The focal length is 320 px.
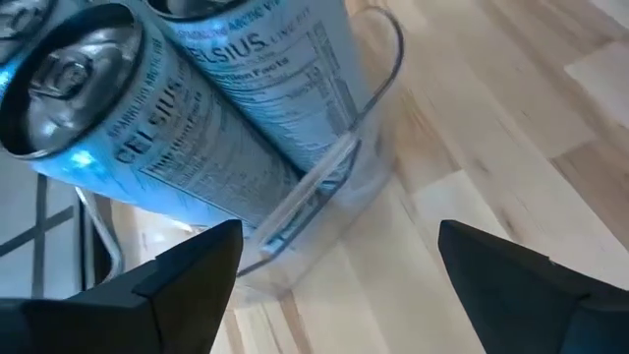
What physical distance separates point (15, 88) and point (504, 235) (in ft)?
0.75

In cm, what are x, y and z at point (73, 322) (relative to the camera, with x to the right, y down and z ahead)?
(-3.2, 1.9, 4.1)

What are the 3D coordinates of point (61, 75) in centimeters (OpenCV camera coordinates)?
(-7.8, -3.2, 9.7)

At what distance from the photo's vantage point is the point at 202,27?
0.315 feet

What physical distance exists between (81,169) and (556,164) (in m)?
0.23

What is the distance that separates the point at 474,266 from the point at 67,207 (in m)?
0.35

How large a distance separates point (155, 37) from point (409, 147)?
0.17 meters

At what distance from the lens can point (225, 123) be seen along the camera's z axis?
0.433 ft

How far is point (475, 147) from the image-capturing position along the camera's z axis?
8.09 inches

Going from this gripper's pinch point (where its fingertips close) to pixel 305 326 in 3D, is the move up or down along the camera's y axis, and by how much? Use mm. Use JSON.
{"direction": "down", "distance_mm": 74}

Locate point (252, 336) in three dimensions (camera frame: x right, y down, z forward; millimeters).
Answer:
(-42, 103, 208)

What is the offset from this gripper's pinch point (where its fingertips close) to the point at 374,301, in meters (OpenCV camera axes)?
(0.025, 0.055, 0.083)

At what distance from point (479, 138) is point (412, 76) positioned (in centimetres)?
6.9

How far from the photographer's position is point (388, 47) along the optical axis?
255mm

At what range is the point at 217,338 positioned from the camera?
21.5cm

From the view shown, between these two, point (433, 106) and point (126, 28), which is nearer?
point (126, 28)

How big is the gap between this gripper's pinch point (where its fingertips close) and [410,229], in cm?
10.4

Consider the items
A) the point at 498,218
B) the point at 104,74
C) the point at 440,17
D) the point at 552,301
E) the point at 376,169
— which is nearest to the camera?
the point at 552,301

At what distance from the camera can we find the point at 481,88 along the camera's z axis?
8.59 inches

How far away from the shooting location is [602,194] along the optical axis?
0.571 feet

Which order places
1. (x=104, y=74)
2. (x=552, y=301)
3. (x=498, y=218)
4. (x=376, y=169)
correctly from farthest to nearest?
(x=376, y=169)
(x=498, y=218)
(x=104, y=74)
(x=552, y=301)

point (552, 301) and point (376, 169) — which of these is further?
point (376, 169)

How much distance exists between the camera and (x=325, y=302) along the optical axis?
201mm

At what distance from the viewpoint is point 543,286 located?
0.06 meters

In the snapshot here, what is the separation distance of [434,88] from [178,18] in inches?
7.31

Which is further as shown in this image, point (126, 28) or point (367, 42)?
point (367, 42)

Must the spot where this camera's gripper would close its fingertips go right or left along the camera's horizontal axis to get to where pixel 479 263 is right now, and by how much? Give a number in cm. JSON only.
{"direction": "right", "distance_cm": 3.4}
